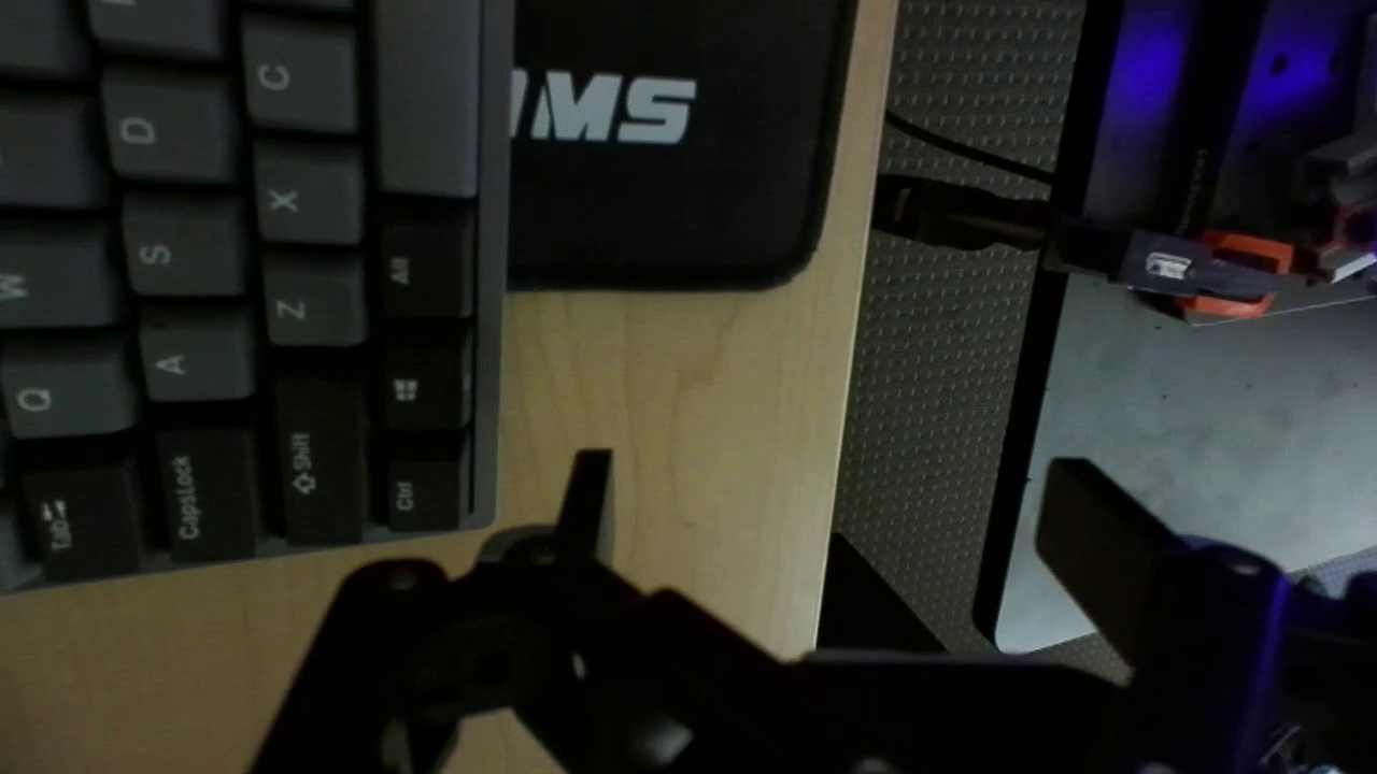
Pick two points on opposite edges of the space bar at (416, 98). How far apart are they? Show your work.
True span: about 1.7 cm
Endpoints: (375, 98), (479, 98)
Span in the image = 479 - 375 = 104 px
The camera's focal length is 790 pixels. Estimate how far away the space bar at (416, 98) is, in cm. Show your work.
Depth = focal length * true span / span in the image = 790 * 1.7 / 104 = 12.9 cm
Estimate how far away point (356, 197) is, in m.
0.137
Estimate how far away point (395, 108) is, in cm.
13.4
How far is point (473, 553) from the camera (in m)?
0.207
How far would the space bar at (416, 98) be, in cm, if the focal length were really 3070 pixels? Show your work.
Depth = focal length * true span / span in the image = 3070 * 1.7 / 104 = 50.2 cm
